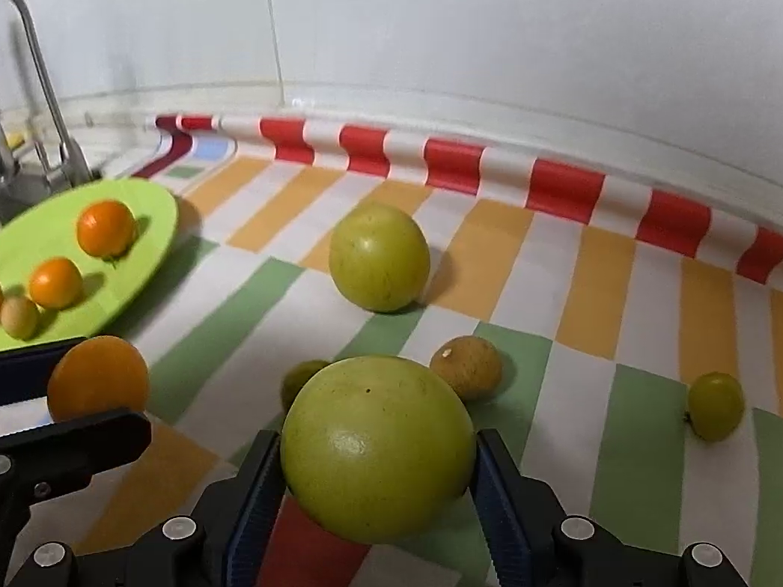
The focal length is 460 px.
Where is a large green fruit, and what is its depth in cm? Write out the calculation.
Position in the image: (376, 248)
Opposite edges: (379, 204), (379, 311)
Apparent span = 311 − 204 = 107 px
Physical span ≈ 5.0 cm
Distance = focal length × physical span / apparent span = 460 × 5.0 / 107 = 21.5 cm
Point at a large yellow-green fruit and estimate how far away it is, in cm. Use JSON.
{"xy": [376, 447], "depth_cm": 9.5}
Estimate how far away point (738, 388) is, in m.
0.149
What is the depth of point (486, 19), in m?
0.235
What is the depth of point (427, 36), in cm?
26.1
